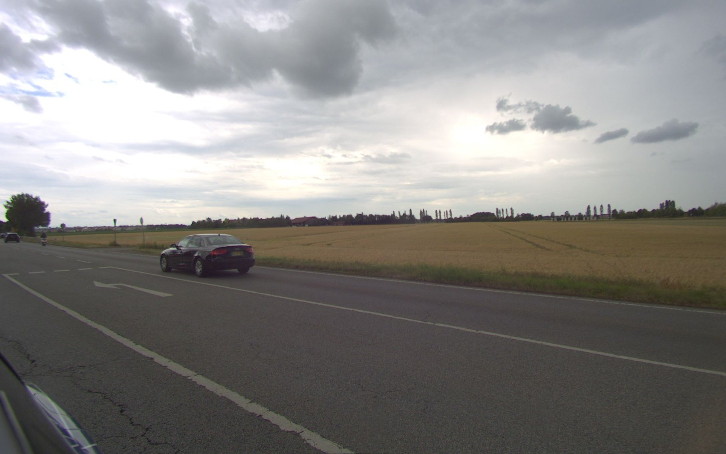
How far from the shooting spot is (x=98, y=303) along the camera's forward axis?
8214 millimetres

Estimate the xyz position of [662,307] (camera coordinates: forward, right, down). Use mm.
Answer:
(7046, 5696, 1488)

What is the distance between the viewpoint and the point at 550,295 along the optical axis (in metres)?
8.59

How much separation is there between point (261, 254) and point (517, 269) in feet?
30.0

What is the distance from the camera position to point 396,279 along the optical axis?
38.4 feet

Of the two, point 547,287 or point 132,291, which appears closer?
point 547,287

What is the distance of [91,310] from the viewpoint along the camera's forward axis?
743 cm

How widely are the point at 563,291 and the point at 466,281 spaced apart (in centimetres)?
240

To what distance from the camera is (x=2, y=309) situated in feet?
25.0

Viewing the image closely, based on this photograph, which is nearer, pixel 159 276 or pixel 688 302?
pixel 688 302

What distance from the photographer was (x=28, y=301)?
8506 millimetres

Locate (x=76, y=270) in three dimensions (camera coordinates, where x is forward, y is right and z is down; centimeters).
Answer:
(1622, -1208, 188)

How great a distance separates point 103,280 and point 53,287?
1508mm

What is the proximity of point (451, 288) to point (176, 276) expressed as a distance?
9556 mm

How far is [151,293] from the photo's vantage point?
30.9 ft

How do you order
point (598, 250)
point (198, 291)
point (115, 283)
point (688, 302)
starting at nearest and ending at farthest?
point (688, 302) → point (198, 291) → point (115, 283) → point (598, 250)

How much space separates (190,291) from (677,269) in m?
14.9

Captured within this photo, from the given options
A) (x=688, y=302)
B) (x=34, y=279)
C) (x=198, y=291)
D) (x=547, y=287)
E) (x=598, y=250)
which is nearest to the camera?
(x=688, y=302)

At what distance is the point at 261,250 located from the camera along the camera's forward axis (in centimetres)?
1139

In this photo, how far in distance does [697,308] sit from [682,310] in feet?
1.00

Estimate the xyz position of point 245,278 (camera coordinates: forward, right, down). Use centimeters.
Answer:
(1251, -370, 169)

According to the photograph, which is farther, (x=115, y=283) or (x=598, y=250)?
(x=598, y=250)

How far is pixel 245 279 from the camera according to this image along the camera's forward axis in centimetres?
1223
